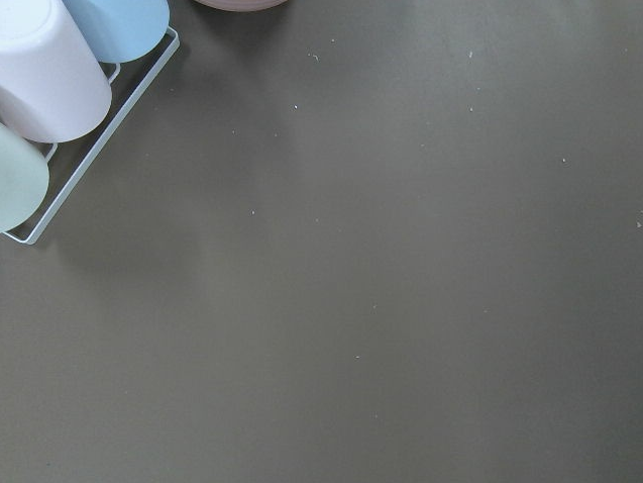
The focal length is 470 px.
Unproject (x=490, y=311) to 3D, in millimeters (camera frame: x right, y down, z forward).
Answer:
(165, 69, 460)

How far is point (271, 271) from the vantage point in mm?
429

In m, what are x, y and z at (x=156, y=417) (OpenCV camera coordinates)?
(-0.140, 0.150, 0.398)

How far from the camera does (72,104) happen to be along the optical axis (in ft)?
1.014

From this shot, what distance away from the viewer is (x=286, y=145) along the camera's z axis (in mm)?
445

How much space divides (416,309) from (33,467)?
35.2cm

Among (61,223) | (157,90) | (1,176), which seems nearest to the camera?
(1,176)

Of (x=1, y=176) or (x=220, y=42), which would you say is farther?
(x=220, y=42)

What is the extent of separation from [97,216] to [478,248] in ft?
1.172

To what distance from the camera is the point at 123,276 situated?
0.407 m

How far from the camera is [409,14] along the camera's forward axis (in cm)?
48.3

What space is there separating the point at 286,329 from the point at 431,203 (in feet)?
0.613

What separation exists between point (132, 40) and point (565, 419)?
50.8 cm

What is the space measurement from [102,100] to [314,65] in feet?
0.683

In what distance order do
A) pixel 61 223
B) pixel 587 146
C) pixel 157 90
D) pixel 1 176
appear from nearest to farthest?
pixel 1 176, pixel 61 223, pixel 157 90, pixel 587 146

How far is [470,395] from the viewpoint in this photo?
0.447 metres

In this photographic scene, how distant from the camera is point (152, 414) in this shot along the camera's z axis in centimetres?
39.8

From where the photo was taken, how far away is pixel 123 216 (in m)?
0.413

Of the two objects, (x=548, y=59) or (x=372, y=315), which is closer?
(x=372, y=315)

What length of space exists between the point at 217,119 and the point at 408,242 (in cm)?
21.4

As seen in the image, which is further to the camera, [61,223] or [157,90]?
[157,90]

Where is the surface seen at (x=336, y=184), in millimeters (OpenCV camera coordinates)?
(14, -55, 449)

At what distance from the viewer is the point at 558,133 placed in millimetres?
497
